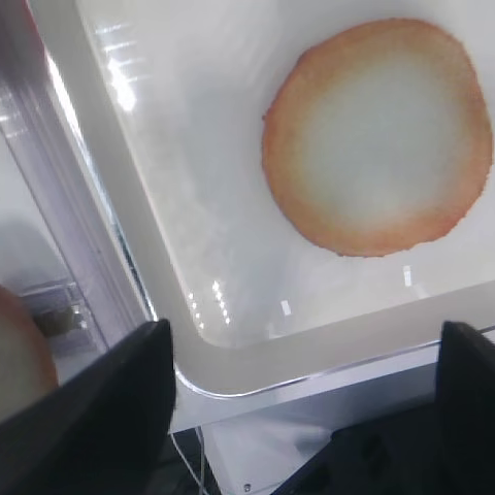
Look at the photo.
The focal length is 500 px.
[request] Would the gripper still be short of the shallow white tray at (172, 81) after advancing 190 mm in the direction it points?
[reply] no
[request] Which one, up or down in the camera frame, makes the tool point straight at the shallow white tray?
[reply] up
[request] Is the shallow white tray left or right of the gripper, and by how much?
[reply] left 51 mm
